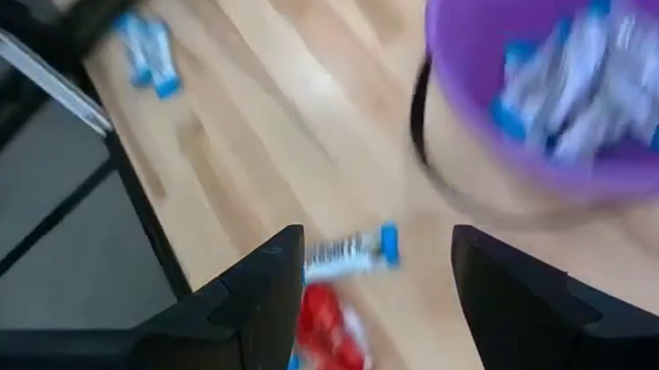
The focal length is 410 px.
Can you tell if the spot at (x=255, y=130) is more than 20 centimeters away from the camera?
yes
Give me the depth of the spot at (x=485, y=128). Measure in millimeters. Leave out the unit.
184
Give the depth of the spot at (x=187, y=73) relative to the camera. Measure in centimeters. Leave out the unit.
45.4
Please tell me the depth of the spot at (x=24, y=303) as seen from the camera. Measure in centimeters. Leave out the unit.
169.7
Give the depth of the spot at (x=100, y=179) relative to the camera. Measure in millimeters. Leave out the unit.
1645
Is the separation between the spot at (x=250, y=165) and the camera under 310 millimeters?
no
